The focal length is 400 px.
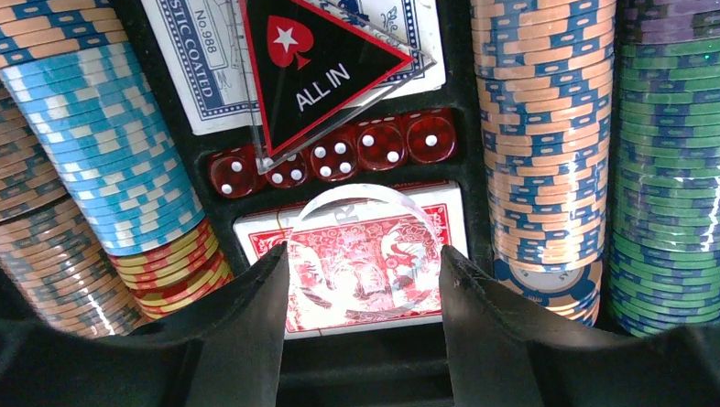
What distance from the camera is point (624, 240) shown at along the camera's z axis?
0.139m

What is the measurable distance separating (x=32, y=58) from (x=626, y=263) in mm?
205

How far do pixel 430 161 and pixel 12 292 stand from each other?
0.187m

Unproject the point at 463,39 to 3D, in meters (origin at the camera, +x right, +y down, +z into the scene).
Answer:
(0.033, -0.052, 0.123)

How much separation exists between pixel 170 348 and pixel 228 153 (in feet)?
0.348

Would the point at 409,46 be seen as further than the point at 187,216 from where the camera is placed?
No

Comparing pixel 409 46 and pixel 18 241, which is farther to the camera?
pixel 18 241

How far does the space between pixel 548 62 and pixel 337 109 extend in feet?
0.209

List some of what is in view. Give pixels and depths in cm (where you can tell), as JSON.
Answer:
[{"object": "blue card deck", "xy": [192, 68], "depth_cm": 13.4}, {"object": "clear disc", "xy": [366, 215]}]

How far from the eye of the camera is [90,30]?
0.394 feet

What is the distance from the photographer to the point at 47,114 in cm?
12.2

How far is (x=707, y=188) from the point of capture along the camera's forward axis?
117 millimetres

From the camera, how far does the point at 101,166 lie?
0.130 m

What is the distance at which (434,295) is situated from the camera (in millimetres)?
166

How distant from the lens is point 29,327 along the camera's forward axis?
1.41 inches

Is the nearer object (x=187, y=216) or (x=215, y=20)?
(x=215, y=20)

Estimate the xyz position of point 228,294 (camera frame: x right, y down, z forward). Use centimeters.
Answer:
(-3.2, 2.2, 9.7)

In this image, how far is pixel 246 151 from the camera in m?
0.148
